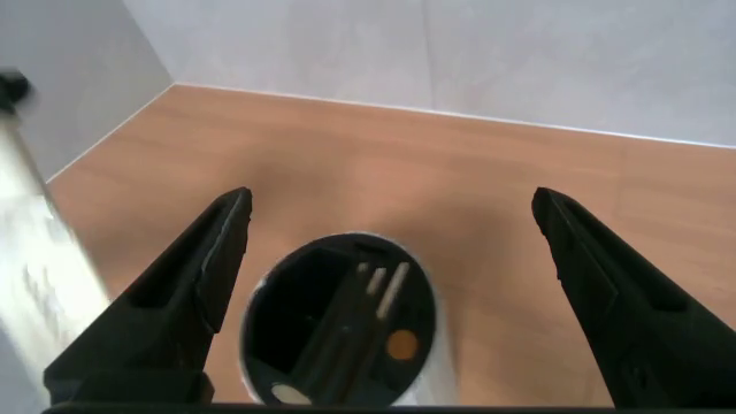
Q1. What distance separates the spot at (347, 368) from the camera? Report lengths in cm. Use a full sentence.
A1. The spot at (347, 368) sits 23.9 centimeters from the camera.

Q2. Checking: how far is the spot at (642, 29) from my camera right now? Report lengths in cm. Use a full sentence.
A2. The camera is separated from the spot at (642, 29) by 44.5 centimeters.

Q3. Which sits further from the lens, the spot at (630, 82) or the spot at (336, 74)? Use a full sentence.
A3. Comparing the spot at (630, 82) and the spot at (336, 74), the more distant object is the spot at (336, 74).

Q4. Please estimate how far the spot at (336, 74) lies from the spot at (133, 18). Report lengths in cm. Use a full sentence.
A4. The actual distance between the spot at (336, 74) and the spot at (133, 18) is close to 58.4 centimeters.

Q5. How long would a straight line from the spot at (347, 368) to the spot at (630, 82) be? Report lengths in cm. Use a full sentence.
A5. The segment joining the spot at (347, 368) and the spot at (630, 82) has a length of 51.9 centimeters.

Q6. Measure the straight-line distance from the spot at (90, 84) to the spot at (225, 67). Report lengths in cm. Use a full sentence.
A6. Taking depth into account, the spot at (90, 84) and the spot at (225, 67) are 32.2 centimeters apart.

